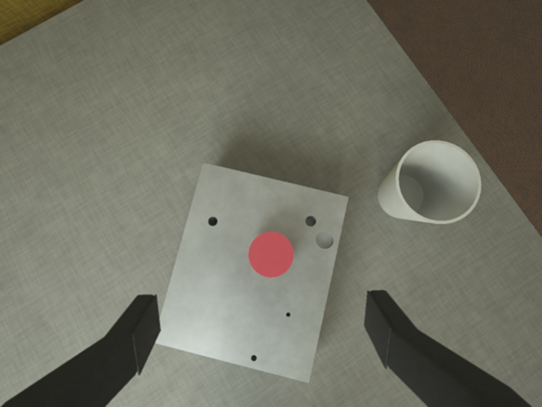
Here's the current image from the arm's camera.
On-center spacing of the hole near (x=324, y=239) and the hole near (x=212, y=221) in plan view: 0.13 m
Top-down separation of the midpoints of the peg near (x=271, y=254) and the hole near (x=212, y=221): 0.08 m
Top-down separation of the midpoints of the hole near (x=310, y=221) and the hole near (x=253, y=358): 0.16 m
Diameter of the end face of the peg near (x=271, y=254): 0.05 m
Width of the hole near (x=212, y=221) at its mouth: 0.01 m
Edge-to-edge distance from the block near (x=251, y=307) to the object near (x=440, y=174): 0.05 m
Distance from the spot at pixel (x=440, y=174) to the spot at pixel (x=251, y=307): 0.27 m
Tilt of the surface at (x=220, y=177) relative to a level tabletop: 0°
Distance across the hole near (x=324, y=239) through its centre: 0.02 m
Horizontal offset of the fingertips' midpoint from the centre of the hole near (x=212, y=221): 0.09 m
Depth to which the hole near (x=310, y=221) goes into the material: 0.02 m
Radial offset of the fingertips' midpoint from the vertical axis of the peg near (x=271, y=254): 0.02 m
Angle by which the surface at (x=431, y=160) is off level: 82°
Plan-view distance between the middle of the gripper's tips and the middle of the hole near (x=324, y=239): 0.07 m
